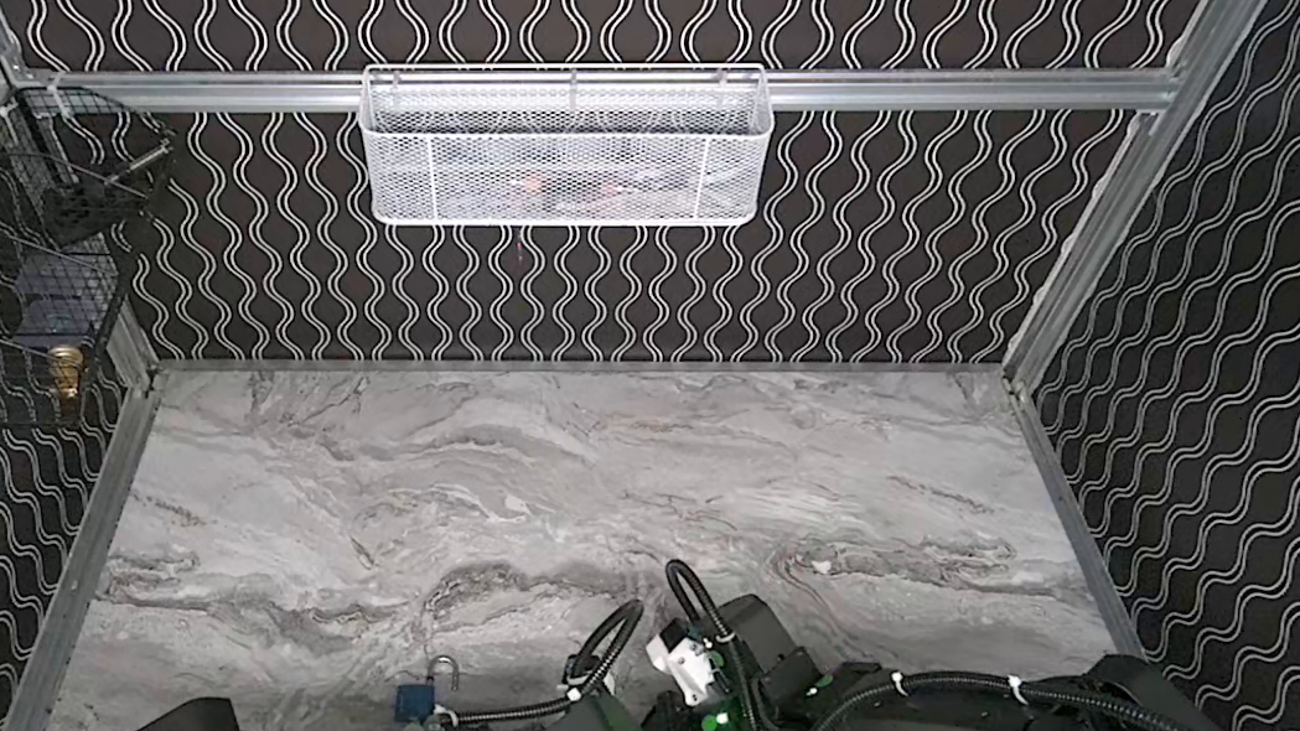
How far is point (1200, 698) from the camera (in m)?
0.931
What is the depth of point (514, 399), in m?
1.191
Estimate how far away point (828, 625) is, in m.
0.992
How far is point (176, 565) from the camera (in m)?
1.035
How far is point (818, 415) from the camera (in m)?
1.172
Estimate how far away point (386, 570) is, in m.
1.033
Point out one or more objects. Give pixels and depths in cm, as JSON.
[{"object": "brass padlock in basket", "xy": [66, 359], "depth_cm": 82.6}]
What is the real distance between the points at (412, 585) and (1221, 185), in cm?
90.6
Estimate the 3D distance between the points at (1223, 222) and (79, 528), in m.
1.274
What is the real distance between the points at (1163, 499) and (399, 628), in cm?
82.0
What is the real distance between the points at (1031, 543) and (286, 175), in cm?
94.8
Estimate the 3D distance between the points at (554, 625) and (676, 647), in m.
0.172
